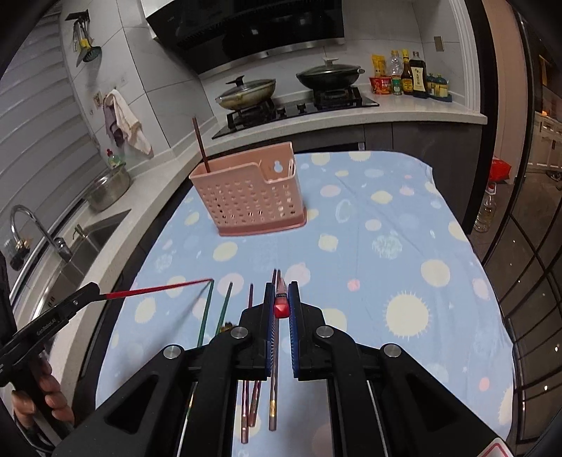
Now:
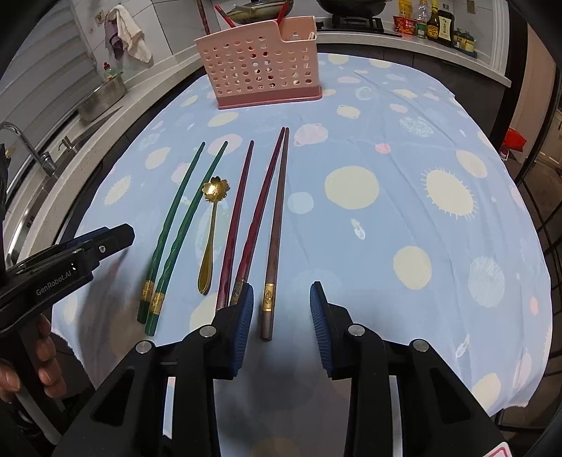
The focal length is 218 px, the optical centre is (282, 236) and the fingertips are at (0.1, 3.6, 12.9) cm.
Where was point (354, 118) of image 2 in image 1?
[333, 251]
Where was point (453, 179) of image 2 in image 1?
[413, 299]
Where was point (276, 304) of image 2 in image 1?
[277, 410]
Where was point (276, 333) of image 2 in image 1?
[279, 424]
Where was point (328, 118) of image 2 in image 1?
[311, 253]
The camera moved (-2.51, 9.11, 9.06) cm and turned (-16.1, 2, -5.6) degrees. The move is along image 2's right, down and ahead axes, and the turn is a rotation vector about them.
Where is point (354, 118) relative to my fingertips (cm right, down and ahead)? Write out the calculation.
Same point in image 1: (333, 251)
Lens distortion: too large to triangulate
Depth by eye ≈ 24.9 cm
Right of the camera ≈ 9.7 cm
Down from the camera ≈ -15.7 cm
From the fingertips = (right, down, depth) - fingertips = (9.7, -15.7, 24.9) - (0.1, 3.6, 12.9) = (9.6, -19.3, 12.0) cm
Would closing now pinch that exact spot? no
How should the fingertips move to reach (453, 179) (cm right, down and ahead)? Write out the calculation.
Same point in image 1: (413, 299)
Lens distortion: too large to triangulate
Depth by eye ≈ 17.5 cm
Right of the camera ≈ 18.4 cm
Down from the camera ≈ -6.1 cm
From the fingertips = (right, down, depth) - fingertips = (18.4, -6.1, 17.5) - (0.1, 3.6, 12.9) = (18.3, -9.7, 4.6) cm
Would closing now pinch that exact spot? no
